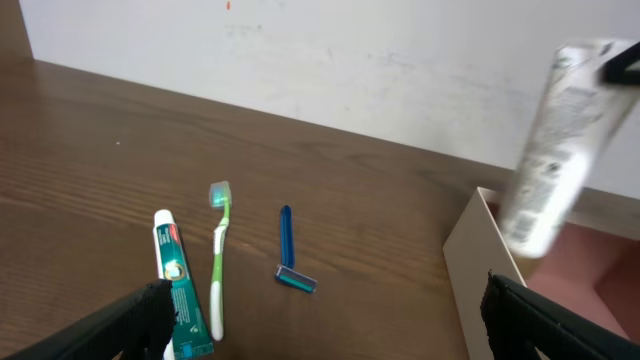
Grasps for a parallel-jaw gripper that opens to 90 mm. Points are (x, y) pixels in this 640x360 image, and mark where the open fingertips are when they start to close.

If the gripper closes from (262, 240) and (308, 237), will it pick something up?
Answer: Yes

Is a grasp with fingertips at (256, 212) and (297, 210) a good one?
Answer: No

